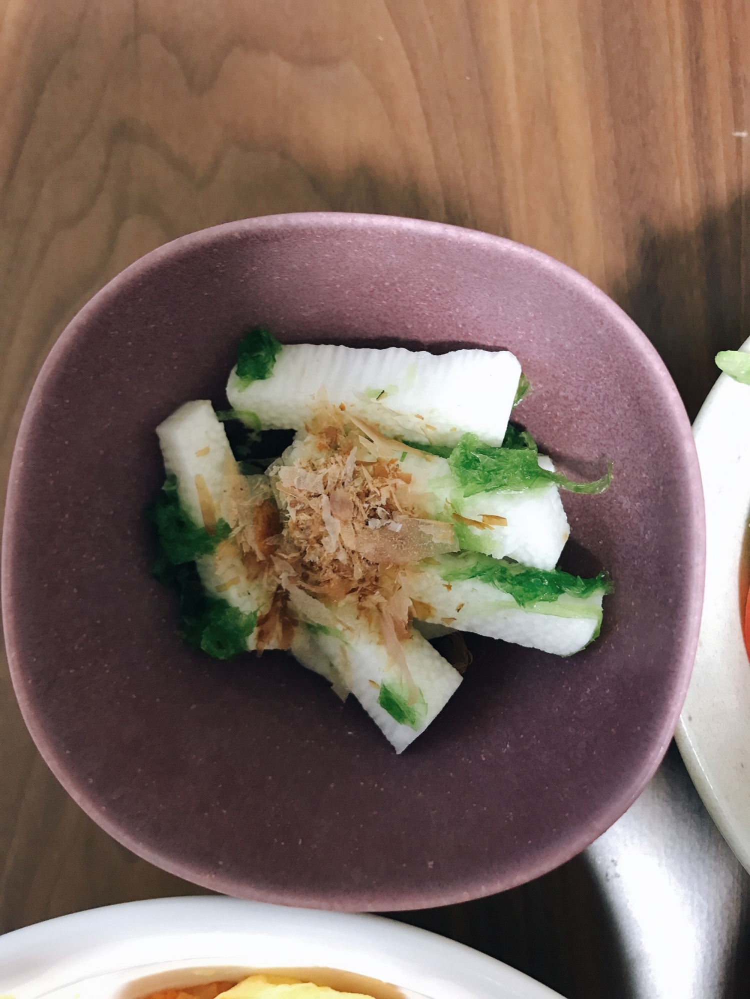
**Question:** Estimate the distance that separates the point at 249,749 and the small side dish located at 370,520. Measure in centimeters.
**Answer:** 4.3 centimeters

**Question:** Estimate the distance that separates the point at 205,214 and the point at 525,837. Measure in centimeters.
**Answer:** 12.9 centimeters

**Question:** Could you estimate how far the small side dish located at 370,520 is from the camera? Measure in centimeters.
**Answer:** I'd estimate 17.3 centimeters.

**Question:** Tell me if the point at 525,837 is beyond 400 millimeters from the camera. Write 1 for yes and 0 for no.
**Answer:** 0

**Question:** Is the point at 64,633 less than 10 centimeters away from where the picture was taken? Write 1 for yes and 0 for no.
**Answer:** 0

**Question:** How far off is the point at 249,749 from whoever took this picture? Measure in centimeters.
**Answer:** 16.7 centimeters, roughly.

